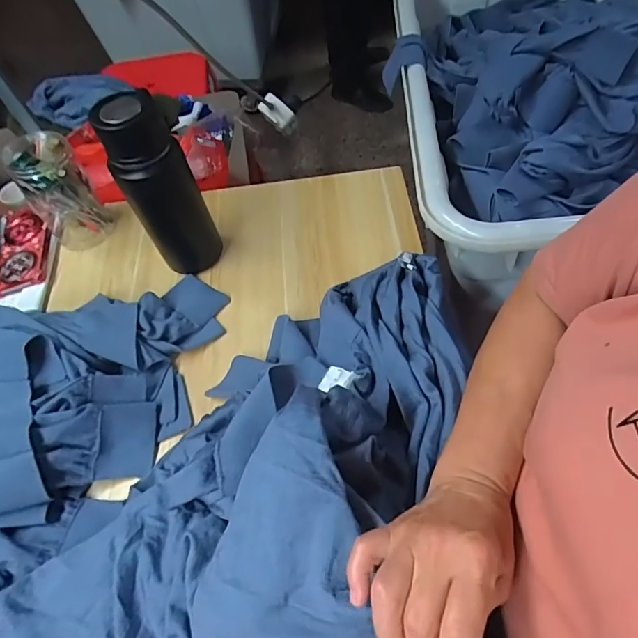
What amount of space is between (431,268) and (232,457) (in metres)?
0.308

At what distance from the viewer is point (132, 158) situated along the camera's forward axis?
524mm

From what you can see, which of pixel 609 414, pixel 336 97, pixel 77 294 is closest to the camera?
pixel 609 414

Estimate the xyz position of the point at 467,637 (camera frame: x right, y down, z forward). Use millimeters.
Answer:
(78, 165, 254)

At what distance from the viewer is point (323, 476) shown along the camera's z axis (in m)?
0.357

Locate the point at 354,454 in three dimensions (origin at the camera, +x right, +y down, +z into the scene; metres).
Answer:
(0.031, 0.109, 0.395)

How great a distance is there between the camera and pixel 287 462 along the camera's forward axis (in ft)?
1.206

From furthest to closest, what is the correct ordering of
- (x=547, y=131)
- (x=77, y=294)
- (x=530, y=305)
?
1. (x=77, y=294)
2. (x=547, y=131)
3. (x=530, y=305)

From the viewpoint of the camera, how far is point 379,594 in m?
0.274

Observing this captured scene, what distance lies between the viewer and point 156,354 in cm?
59.3

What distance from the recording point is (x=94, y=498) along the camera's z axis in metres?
0.542

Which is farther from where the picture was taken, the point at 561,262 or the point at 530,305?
the point at 530,305

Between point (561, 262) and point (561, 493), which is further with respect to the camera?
point (561, 262)

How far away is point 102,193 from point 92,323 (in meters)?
0.290

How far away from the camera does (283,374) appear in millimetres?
505

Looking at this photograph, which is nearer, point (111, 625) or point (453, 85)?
point (111, 625)

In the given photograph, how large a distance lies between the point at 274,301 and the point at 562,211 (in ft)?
1.303

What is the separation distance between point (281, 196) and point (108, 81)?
581mm

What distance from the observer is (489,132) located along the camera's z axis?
663 millimetres

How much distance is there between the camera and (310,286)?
0.654 meters

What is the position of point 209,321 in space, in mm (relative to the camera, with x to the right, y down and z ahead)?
(-142, 1, 641)

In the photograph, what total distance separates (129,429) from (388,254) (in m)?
0.384

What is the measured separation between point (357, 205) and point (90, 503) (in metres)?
0.495
